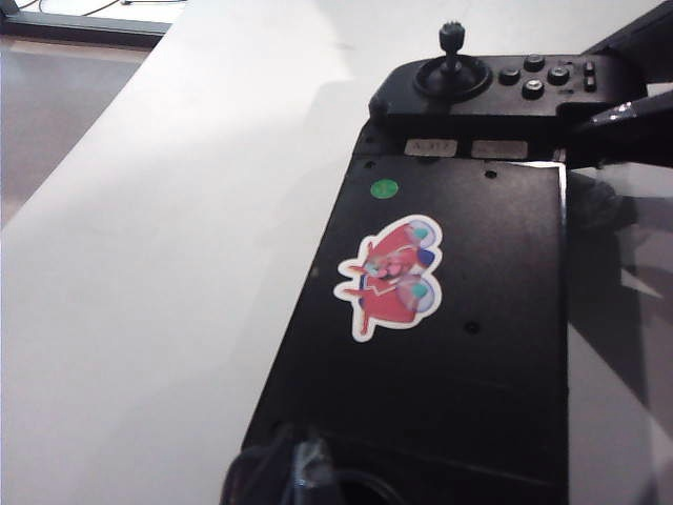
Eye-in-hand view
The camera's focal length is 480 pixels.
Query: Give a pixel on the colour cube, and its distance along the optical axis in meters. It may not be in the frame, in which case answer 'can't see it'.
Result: can't see it
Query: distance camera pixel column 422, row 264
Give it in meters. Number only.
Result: 0.154
